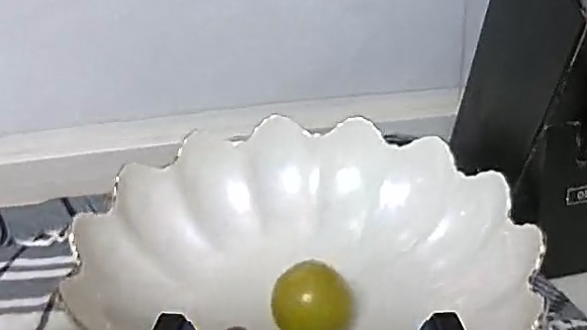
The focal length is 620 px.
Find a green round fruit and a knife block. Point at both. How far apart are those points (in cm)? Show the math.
Green round fruit: at (311, 302), depth ≈ 34.0 cm
Knife block: at (525, 115), depth ≈ 37.2 cm
Offset across the image ≈ 17.1 cm
Depth offset = 37.2 - 34.0 = 3.2 cm
Straight-line distance = √(offset across the image² + depth offset²) = √(17.1² + 3.2²) = 17.4 cm
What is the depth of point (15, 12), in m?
0.43
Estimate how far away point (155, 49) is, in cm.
47.2
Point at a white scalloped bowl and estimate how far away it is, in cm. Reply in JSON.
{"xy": [194, 238], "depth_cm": 43.3}
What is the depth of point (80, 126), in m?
0.49
